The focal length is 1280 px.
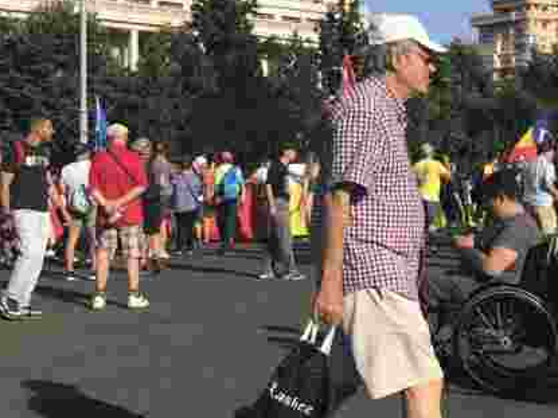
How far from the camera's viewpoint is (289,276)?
16.3 metres

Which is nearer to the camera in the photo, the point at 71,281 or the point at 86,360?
the point at 86,360

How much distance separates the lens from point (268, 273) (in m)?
16.7

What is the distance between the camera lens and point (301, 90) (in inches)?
1987

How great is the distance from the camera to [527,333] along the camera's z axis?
7313 millimetres

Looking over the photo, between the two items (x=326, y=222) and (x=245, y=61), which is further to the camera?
(x=245, y=61)

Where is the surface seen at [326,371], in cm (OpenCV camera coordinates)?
(16, 54, 427)

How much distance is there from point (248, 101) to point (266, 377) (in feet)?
133

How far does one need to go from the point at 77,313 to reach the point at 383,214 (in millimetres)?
7939

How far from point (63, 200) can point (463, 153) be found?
40426 mm

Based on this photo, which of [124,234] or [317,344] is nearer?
[317,344]

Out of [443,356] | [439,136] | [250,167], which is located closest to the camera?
[443,356]

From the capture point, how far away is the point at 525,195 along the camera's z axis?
1568cm

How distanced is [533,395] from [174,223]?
52.9ft

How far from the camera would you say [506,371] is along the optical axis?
724 cm

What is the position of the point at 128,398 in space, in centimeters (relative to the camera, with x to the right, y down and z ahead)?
(-82, 103, 711)

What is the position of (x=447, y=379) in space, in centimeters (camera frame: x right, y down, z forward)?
(99, 101, 753)

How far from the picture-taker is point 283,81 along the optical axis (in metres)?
51.0

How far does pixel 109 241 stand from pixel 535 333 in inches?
227

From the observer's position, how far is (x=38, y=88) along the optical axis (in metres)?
65.7

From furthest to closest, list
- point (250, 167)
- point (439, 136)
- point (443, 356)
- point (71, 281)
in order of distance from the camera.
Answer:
1. point (439, 136)
2. point (250, 167)
3. point (71, 281)
4. point (443, 356)

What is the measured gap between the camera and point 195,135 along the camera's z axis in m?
46.7

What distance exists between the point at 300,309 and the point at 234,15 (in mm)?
50949
